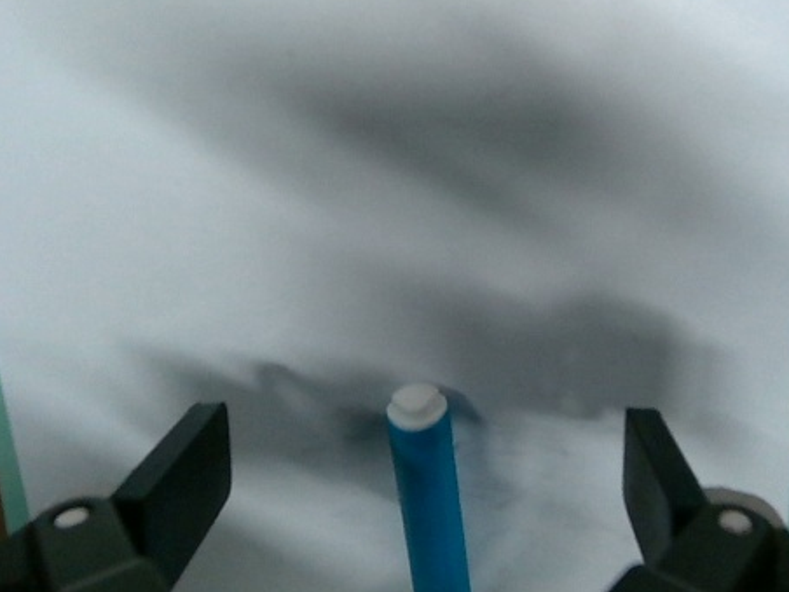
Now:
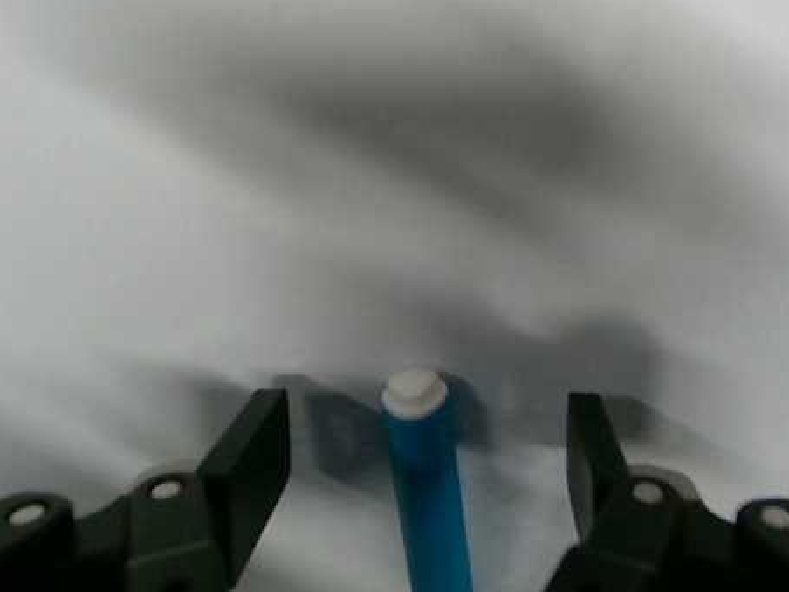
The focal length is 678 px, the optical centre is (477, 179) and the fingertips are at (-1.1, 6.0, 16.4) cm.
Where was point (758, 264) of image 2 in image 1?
[736, 253]
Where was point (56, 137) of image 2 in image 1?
[77, 135]
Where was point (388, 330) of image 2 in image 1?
[392, 317]
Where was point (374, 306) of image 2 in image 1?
[379, 297]
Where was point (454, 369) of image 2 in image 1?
[455, 358]
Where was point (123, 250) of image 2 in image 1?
[140, 243]
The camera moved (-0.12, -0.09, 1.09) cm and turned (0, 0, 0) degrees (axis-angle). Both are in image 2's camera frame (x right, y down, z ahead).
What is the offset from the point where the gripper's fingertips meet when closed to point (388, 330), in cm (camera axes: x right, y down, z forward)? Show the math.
In image 1: (392, 317)
Lens distortion: small
Corrected for the turn = (392, 317) rotated by (0, 0, 0) degrees = (392, 317)
Shift in y = 317 - 330 = -13 px
Pixels from centre = 317 - 179 = 138 px
Depth = (focal length × move down - pixels from centre × move ahead) / shift = (678 × (-0.09) - 138 × 1.09) / (-13) = (-61.02 - 150.42) / (-13) = -211.44 / (-13) = 16.3 cm
Right of the camera = (x - centre x) × depth / focal length = (388 - 477) × 16.3 / 678 = -2.1 cm
Down from the camera = (y - centre y) × depth / focal length = (330 - 179) × 16.3 / 678 = 3.6 cm
From the fingertips = (right, down, depth) - fingertips = (-2.1, 3.6, 16.3) - (-1.1, 6.0, 16.4) = (-1.0, -2.4, -0.1) cm
Between the fingers? no
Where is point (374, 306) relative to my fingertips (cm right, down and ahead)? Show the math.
In image 1: (379, 297)
Lens distortion: small
Corrected for the turn = (379, 297) rotated by (0, 0, 0) degrees = (379, 297)
Shift in y = 297 - 306 = -9 px, too small to triangulate
Depth by eye ≈ 15.8 cm
Right of the camera = (x - centre x) × depth / focal length = (374 - 477) × 15.8 / 678 = -2.4 cm
Down from the camera = (y - centre y) × depth / focal length = (306 - 179) × 15.8 / 678 = 3.0 cm
From the fingertips = (right, down, depth) - fingertips = (-2.4, 3.0, 15.8) - (-1.1, 6.0, 16.4) = (-1.3, -3.0, -0.6) cm
Between the fingers? no
